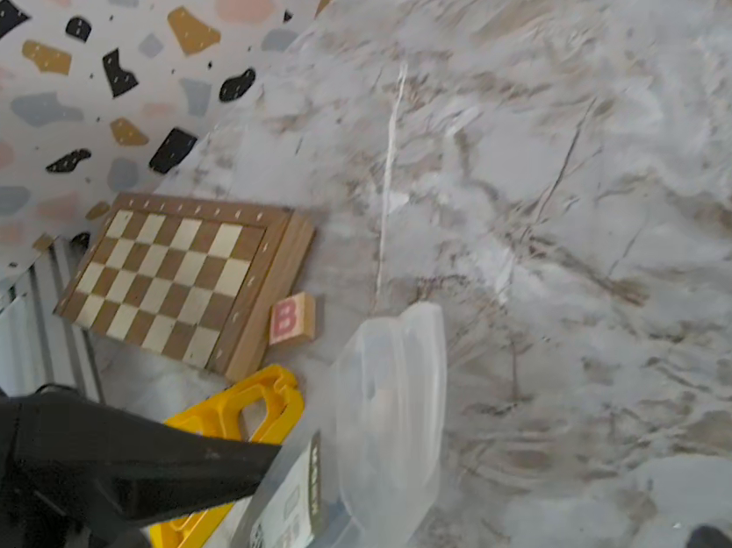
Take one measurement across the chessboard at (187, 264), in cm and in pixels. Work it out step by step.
Physical size ≈ 11.9 cm
Edge pixels: (156, 353), (210, 201)
Apparent size = √((210 − 156)² + (353 − 201)²) = 161 px
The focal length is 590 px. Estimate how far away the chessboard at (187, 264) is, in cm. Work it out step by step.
Distance from the camera = focal length × physical size ÷ apparent size = 590 × 11.9 ÷ 161 = 43.6 cm
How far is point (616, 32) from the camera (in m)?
0.41
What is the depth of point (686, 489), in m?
0.27
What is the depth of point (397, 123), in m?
0.47
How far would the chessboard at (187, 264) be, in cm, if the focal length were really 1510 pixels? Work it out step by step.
Distance from the camera = focal length × physical size ÷ apparent size = 1510 × 11.9 ÷ 161 = 111.6 cm
